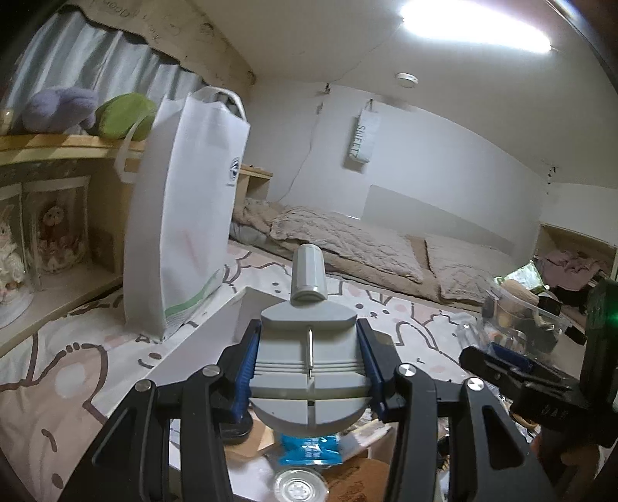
Which has the larger depth value, the blue packet at pixel (x=309, y=450) or the spot at (x=272, y=137)?
1. the spot at (x=272, y=137) 2. the blue packet at pixel (x=309, y=450)
=> 1
Give me the depth of the white box at pixel (x=216, y=328).
1. 295mm 2. 208mm
=> 1
Of the spot at (x=135, y=175) and the spot at (x=311, y=467), which is a longer way from the camera?
1. the spot at (x=135, y=175) 2. the spot at (x=311, y=467)
=> 1
Taking the spot at (x=108, y=314) as the closer one, how much farther is the spot at (x=257, y=257)?
1. 923mm 2. 504mm 3. 275mm 4. 1690mm
=> 2
The spot at (x=280, y=341) and the spot at (x=263, y=99): which of them is farther from the lens?
1. the spot at (x=263, y=99) 2. the spot at (x=280, y=341)
=> 1
